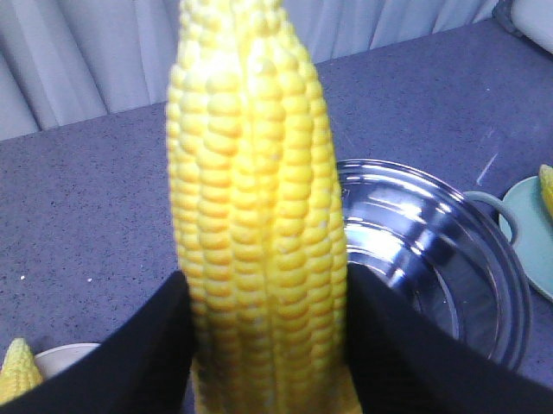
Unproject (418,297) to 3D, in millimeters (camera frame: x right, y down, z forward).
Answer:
(141, 102, 402)

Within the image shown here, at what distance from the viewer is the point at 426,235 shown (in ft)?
1.29

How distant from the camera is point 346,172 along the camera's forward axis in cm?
38.6

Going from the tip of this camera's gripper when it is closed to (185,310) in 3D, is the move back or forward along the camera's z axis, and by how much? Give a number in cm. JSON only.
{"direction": "back", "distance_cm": 2.4}

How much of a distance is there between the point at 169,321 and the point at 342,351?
0.04m

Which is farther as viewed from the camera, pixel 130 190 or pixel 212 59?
pixel 130 190

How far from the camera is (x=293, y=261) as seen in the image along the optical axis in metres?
0.09

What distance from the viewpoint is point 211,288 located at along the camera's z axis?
0.10m

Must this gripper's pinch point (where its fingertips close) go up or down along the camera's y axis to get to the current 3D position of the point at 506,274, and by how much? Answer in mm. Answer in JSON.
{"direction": "down", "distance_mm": 37}

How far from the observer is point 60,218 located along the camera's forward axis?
0.48m

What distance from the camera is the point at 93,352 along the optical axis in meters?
0.08

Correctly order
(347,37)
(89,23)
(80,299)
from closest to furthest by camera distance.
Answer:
(80,299) → (89,23) → (347,37)

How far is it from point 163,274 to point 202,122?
38.1cm

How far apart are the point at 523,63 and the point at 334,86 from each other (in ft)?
1.07

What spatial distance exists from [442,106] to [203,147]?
2.027 feet

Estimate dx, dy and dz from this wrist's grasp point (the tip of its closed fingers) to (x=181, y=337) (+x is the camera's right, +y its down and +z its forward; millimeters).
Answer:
(-19, 3, -27)

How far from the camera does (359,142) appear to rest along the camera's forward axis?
578mm

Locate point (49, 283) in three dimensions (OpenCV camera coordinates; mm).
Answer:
(-221, 96, 432)

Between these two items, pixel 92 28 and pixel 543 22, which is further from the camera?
pixel 543 22

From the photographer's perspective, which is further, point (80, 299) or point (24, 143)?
point (24, 143)

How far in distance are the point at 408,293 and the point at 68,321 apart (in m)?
0.33

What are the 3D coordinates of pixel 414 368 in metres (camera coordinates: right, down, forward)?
(0.023, 0.029, 0.068)

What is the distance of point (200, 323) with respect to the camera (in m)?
0.10

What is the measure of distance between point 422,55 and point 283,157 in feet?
2.29

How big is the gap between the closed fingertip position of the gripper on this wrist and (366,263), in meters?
0.33

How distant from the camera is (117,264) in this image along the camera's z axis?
1.468ft

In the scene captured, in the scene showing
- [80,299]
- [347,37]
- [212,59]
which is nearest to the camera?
[212,59]
